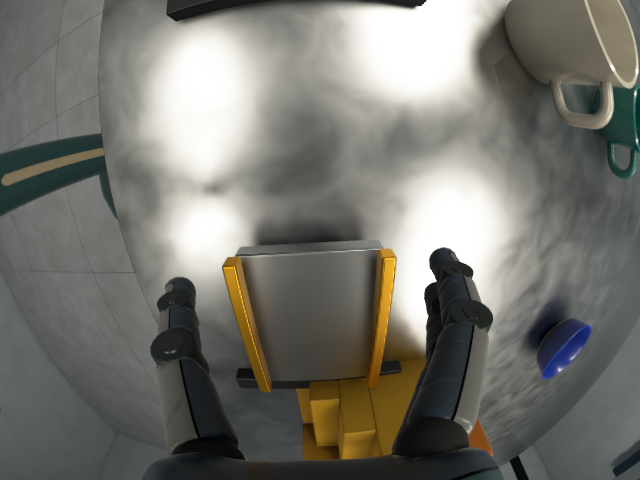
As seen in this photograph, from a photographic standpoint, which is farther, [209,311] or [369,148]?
[209,311]

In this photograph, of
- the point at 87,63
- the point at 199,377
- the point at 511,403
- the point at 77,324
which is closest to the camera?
the point at 199,377

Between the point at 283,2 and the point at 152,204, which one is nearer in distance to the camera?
the point at 283,2

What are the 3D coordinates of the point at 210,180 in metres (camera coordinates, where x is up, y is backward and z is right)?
(0.043, -0.170, -0.079)

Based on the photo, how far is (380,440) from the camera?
0.174 meters

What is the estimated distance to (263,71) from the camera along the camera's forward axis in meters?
0.142

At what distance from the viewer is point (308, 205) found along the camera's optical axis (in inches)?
7.14

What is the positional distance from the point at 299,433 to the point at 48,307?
8.672ft

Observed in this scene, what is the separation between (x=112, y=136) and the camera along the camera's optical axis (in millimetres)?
148

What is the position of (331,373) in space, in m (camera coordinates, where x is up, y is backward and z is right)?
(-0.124, -0.218, 0.011)

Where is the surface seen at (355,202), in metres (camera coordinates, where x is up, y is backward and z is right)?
(0.027, -0.182, 0.025)

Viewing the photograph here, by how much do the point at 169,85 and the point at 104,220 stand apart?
55.75 inches

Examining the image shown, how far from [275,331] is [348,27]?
0.230 m

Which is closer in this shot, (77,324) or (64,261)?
(64,261)

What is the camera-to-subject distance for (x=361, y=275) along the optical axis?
0.570 ft

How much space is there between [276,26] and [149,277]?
0.231 metres

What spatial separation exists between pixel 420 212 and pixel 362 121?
81 mm

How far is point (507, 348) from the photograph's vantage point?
27.1cm

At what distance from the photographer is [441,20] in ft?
0.408

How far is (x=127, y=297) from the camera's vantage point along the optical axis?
1269 millimetres

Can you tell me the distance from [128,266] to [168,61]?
1.465 m

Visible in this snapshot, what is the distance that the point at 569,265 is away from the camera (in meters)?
0.220

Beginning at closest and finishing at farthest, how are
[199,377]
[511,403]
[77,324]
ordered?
[199,377] → [511,403] → [77,324]
